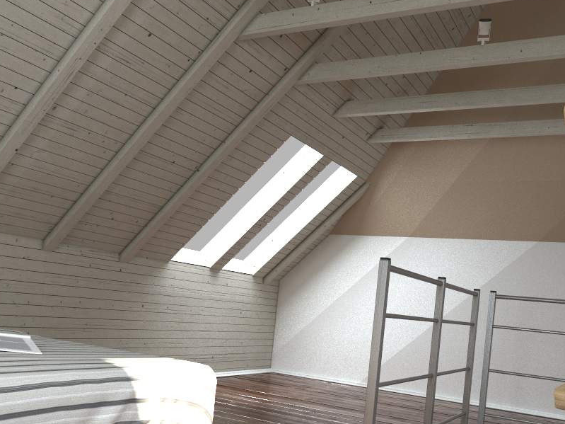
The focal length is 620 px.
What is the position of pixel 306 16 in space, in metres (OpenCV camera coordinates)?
(0.11, -0.86, 2.92)

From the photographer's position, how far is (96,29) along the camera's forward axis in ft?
8.55

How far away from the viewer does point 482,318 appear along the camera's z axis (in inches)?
190

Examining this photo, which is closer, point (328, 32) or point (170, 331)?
point (328, 32)

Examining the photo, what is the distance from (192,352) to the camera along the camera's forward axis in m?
4.59

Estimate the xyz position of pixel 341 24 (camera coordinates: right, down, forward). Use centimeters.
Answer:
(26, -81, 287)

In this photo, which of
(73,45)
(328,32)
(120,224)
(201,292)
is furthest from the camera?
(201,292)

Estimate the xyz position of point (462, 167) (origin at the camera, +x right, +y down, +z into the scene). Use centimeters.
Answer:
(134, -32, 476)

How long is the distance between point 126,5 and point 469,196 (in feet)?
10.2

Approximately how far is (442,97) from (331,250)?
207 centimetres

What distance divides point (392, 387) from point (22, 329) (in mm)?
3028

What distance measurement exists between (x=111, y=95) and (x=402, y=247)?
302cm

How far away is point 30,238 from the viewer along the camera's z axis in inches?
132

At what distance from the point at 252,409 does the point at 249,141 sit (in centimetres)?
160

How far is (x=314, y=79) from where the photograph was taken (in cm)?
356

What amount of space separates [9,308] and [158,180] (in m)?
1.08

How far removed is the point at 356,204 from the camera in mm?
5318

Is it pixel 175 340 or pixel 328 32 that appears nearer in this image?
pixel 328 32

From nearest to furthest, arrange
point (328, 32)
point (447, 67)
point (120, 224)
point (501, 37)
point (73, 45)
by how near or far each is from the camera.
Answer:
1. point (73, 45)
2. point (447, 67)
3. point (328, 32)
4. point (120, 224)
5. point (501, 37)

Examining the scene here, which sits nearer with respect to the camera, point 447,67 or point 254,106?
point 447,67

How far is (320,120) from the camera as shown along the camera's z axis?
4.12 m

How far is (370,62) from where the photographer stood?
3.40 metres

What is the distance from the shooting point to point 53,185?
3164 mm
